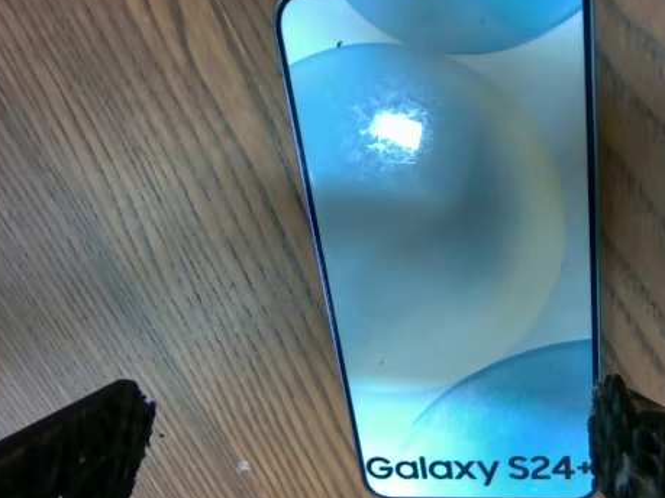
Query: What's the remaining forward stroke to the phone located at (x=438, y=68)?
(a) 7.1 centimeters (b) 4.8 centimeters (c) 3.3 centimeters
Result: (b) 4.8 centimeters
Query: Camera frame question: should the TCP go up or down to point at the phone located at (x=438, y=68)?
(a) down (b) up
Result: (b) up
Query: The phone located at (x=438, y=68) is on the left or the right of the end effector?
(a) right (b) left
Result: (a) right
